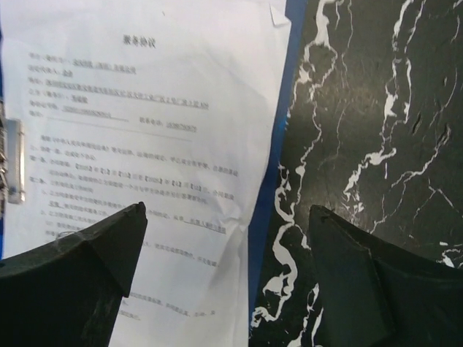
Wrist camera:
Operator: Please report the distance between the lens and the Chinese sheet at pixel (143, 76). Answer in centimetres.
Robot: Around 24 centimeters
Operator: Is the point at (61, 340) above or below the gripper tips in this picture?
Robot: Below
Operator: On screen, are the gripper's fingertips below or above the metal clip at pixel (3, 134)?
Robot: Below
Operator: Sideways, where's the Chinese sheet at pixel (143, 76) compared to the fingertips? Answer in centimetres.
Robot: 6 centimeters to the left
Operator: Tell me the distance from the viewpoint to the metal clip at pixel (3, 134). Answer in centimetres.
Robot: Around 26 centimeters
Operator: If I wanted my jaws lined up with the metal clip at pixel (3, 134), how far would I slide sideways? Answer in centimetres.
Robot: 18 centimeters to the left
